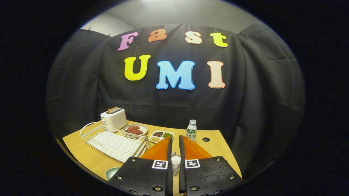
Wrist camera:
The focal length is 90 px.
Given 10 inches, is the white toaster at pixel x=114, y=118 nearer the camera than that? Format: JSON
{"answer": false}

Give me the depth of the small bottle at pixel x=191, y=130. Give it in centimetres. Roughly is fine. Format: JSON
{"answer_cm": 46}

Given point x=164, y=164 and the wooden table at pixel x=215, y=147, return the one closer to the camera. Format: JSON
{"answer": "point x=164, y=164"}

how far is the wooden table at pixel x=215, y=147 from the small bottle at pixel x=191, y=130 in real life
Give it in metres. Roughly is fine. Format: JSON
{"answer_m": 0.22}

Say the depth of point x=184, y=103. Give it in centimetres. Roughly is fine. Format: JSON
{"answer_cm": 79}

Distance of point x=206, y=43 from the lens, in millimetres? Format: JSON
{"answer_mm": 685}

